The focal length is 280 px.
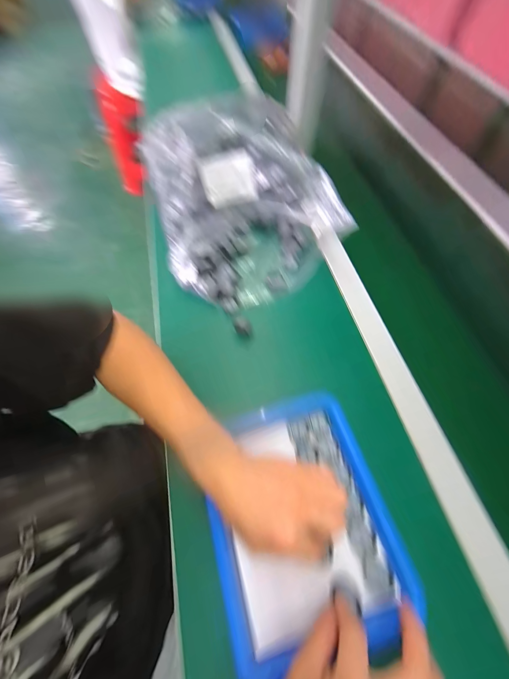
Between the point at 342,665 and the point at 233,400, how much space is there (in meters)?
0.266

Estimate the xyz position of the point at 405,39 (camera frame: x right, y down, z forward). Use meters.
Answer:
(0.454, -0.902, 0.838)

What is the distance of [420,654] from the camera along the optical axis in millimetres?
210

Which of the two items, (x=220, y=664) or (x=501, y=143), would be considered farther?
(x=501, y=143)

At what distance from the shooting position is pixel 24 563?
206 mm

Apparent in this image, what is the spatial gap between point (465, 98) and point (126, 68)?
4.723 ft

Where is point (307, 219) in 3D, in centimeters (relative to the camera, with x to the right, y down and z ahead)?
(8.8, -19.9, 45.9)

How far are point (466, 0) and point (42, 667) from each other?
1706 mm

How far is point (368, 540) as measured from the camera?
280 mm

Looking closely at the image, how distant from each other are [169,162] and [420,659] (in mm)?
649

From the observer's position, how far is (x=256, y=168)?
0.440m

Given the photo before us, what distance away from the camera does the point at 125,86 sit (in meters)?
1.406

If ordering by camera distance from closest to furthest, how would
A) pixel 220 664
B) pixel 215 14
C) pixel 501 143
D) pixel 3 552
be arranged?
pixel 3 552
pixel 220 664
pixel 501 143
pixel 215 14

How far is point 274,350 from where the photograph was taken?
0.417 m

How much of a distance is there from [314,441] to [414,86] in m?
1.247

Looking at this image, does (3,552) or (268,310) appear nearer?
(3,552)

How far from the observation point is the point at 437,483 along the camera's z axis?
489 mm

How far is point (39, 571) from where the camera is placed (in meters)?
0.222

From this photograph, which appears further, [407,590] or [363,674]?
[407,590]

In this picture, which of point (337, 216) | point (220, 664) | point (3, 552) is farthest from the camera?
point (337, 216)

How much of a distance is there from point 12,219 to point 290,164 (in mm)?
2278

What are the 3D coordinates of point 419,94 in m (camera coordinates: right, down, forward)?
(0.565, -0.838, 0.951)

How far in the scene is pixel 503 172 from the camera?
0.923 meters
